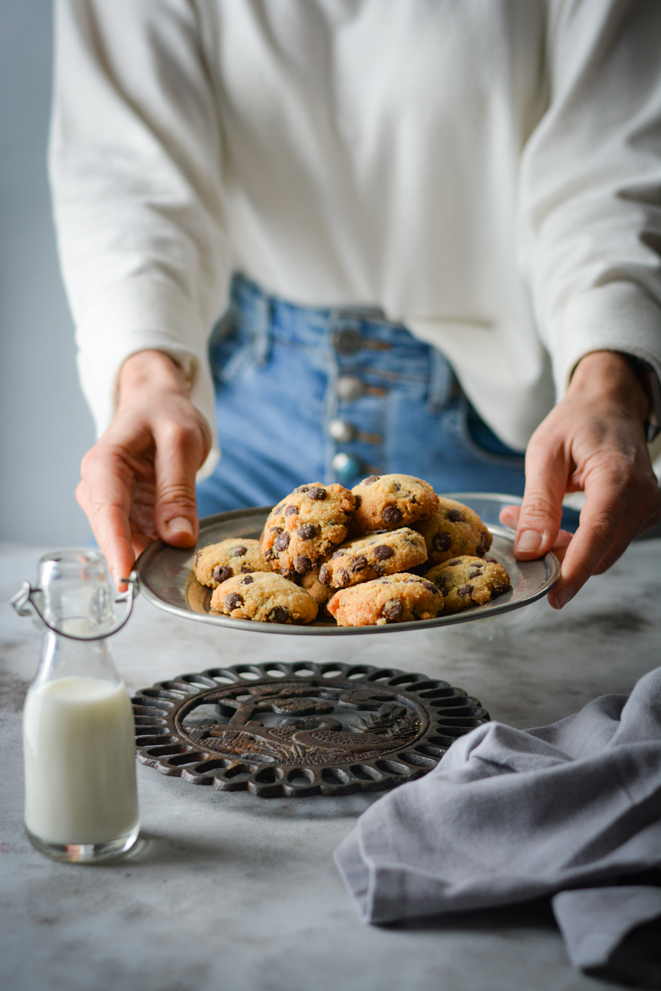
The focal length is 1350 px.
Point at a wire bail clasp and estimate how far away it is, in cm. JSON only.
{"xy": [35, 612], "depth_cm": 69.5}
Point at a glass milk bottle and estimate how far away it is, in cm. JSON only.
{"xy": [76, 716], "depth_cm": 68.5}
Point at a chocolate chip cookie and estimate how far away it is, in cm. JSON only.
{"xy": [386, 602], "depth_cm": 81.2}
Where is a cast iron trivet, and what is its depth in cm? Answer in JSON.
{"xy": [299, 726], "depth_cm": 82.0}
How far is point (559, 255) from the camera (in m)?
1.146
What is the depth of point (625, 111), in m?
1.171
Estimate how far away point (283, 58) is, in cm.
120.0
